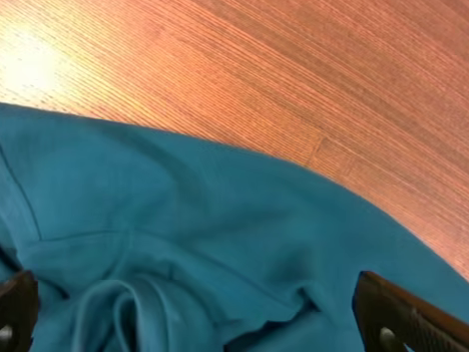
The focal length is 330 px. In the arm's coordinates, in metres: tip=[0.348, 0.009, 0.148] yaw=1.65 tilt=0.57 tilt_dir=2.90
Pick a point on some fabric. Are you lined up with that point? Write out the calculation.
Fabric: at (194, 247)
Spot straight below the gripper: (157, 232)
Offset right in the image ~ 0.028 m
Offset up in the image ~ -0.011 m
Image right, in the arm's axes = (cos(yaw), sin(yaw)) = (cos(1.65), sin(1.65)) = (-0.079, 0.997)
Image up, in the arm's axes = (-sin(yaw), cos(yaw)) = (-0.997, -0.079)
Move = offset right * image right + offset up * image up = 0.028 * (-0.079, 0.997) + (-0.011) * (-0.997, -0.079) = (0.009, 0.029) m
New position = tip + move = (0.348, 0.009) + (0.009, 0.029) = (0.357, 0.038) m
Length of the move = sqrt(0.009**2 + 0.029**2) = 0.030 m
Lined up (within 0.02 m)? 0.030 >= 0.02, so no
